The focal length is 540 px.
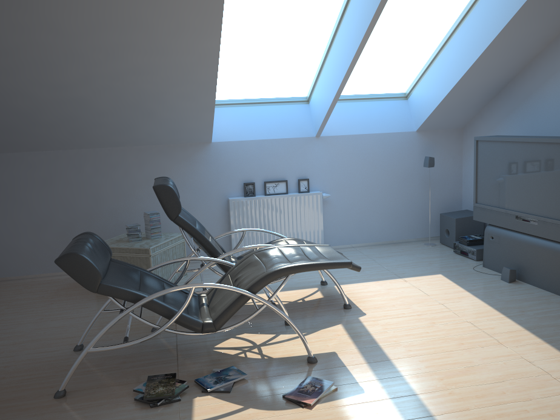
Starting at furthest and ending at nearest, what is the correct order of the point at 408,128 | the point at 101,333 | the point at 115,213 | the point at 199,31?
the point at 408,128 → the point at 115,213 → the point at 199,31 → the point at 101,333

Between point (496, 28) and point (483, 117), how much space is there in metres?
1.71

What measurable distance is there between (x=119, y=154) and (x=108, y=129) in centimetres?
51

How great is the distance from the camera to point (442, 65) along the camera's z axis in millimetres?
6358

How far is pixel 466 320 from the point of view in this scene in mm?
4511

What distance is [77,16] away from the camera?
4.22 meters

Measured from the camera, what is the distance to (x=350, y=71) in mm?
5527

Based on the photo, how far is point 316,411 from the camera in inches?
126

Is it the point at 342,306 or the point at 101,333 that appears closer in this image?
the point at 101,333

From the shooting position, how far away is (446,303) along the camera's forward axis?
4.92m

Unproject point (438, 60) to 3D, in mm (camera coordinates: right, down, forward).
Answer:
(1898, -1786, 6433)

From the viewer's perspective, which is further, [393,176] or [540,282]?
[393,176]

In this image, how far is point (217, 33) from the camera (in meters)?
4.66

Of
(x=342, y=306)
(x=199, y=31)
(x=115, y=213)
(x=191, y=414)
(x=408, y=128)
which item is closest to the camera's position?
(x=191, y=414)

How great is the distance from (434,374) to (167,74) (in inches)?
140

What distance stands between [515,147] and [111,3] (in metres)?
4.03

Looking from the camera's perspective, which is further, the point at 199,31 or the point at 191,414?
the point at 199,31

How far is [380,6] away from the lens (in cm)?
462

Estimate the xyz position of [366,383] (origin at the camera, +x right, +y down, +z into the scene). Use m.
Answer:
(0.57, 1.14, 3.53)

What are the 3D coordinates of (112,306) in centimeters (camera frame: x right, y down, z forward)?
(-164, 95, 527)

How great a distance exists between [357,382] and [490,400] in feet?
2.67

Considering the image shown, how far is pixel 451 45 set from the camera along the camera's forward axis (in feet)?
20.0

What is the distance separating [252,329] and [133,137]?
9.57 feet
